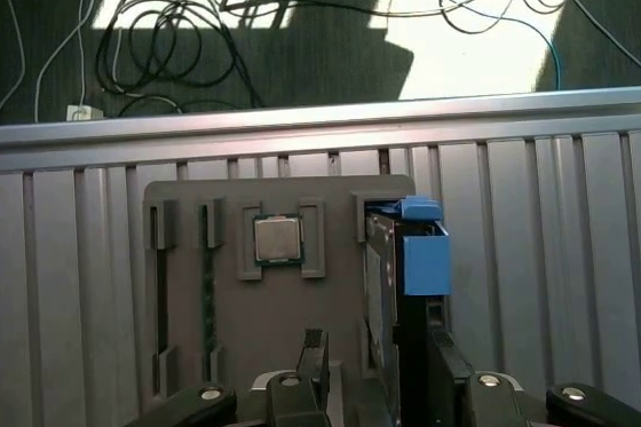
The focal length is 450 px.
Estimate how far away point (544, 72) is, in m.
1.235
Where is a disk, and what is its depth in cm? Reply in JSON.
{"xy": [384, 283], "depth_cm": 22.9}
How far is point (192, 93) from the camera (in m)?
1.200
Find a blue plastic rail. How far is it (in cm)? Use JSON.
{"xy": [427, 257], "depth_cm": 20.0}
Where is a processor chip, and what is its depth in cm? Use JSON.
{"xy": [278, 239], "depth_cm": 33.5}
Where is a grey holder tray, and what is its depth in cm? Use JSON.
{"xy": [194, 237], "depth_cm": 32.4}
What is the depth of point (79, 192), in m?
0.353
